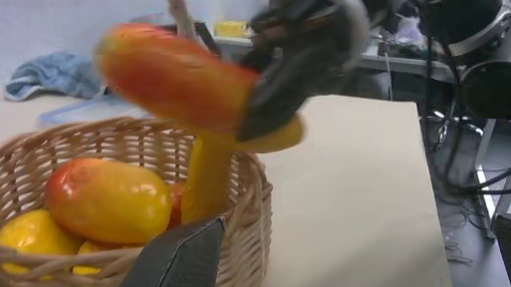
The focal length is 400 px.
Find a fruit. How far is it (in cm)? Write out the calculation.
Pixel: (106, 200)
Endpoints: (45, 192), (171, 211)
Size in the image = sqrt((171 - 45)**2 + (211 - 192)**2) = 127 px
Actual size ~ 8.5 cm
Depth = focal length * actual size / size in the image = 400 * 8.5 / 127 = 26.8 cm
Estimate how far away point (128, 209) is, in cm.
25.4
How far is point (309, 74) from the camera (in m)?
0.205
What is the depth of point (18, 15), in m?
0.760
